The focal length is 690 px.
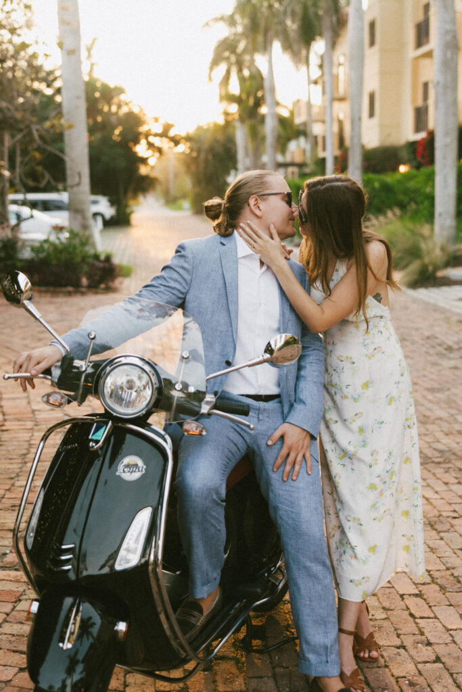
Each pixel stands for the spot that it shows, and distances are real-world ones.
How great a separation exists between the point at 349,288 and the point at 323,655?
52.1 inches

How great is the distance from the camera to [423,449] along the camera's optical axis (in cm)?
532

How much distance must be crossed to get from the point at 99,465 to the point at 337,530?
1.15 metres

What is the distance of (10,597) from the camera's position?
10.7 ft

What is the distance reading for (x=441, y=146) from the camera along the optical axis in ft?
48.0

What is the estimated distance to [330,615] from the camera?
7.98 ft

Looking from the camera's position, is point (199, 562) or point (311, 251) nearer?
point (199, 562)

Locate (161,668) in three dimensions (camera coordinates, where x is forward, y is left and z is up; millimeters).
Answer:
(2217, 224, -1035)

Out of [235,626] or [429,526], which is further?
[429,526]

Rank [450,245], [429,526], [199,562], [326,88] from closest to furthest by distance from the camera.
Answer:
[199,562] < [429,526] < [450,245] < [326,88]

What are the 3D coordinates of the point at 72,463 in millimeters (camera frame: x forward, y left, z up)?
(2090, 481, -355)

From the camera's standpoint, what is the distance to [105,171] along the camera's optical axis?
37.5 m

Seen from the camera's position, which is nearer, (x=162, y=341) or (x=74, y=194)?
(x=162, y=341)

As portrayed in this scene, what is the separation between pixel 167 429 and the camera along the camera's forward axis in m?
2.63

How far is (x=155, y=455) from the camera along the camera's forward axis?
211cm

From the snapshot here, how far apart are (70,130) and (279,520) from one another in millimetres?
14130

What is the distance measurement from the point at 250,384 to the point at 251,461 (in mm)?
298

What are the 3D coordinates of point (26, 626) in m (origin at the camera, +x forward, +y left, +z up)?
(2.99, 0.89, -1.22)

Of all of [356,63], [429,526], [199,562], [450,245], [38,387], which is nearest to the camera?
[199,562]

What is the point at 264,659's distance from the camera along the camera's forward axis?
283 centimetres

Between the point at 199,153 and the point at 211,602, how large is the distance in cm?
5250

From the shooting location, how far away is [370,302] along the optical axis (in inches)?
107

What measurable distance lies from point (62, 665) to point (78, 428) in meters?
0.67
